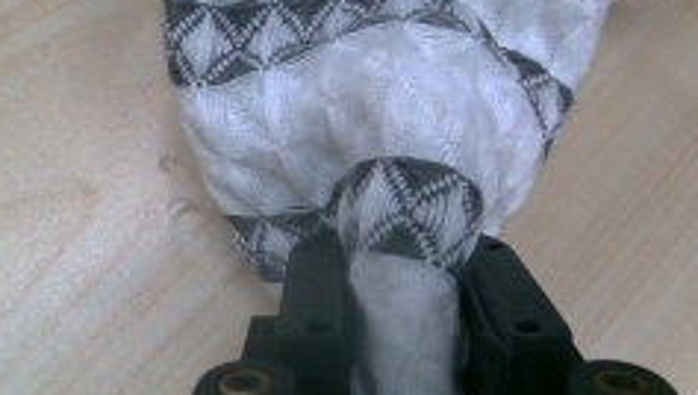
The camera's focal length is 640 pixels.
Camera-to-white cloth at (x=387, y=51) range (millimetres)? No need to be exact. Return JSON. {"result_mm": 78}
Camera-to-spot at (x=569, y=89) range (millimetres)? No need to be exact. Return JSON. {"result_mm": 94}
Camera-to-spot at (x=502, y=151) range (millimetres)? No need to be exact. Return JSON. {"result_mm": 82}
